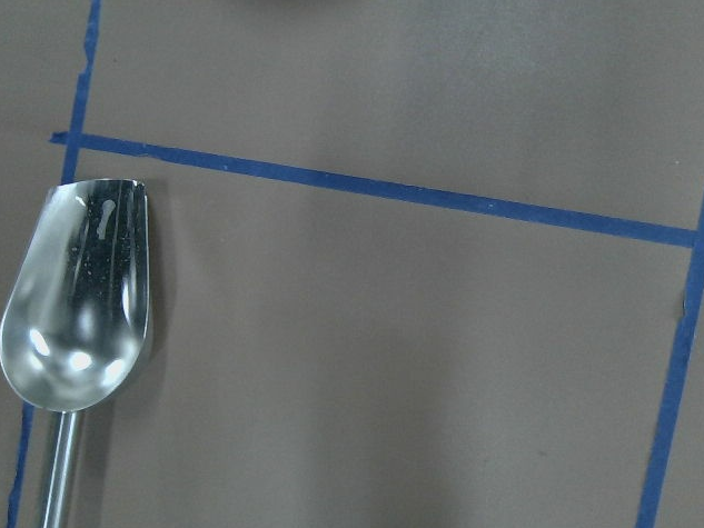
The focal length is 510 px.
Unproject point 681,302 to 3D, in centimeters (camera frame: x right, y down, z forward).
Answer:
(18.6, 2.2, 29.0)

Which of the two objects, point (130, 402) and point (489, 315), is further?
point (130, 402)

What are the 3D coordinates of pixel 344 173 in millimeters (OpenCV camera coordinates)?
(-5, -57, 323)

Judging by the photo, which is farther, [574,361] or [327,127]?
[327,127]

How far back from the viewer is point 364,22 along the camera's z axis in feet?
1.049

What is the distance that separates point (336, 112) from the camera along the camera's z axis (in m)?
0.323

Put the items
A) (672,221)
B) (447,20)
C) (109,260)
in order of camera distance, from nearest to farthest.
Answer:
1. (672,221)
2. (447,20)
3. (109,260)

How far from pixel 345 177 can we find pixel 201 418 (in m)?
0.184

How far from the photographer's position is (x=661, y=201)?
0.956 feet

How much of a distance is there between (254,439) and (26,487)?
17.6 cm

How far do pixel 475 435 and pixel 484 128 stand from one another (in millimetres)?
185

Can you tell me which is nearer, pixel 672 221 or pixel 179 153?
pixel 672 221

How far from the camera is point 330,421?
1.067ft

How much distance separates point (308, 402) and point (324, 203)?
12.7 centimetres

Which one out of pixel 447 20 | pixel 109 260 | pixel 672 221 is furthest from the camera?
pixel 109 260

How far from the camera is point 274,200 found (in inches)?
13.02

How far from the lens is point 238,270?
33.6cm

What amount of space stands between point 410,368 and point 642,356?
13.2 cm

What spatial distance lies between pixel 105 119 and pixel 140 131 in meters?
0.028

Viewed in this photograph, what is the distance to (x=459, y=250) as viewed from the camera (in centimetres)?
31.1

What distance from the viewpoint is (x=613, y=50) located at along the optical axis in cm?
29.5

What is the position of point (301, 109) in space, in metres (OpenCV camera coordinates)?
(-0.032, -0.098, 0.327)

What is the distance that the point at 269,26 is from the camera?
330mm
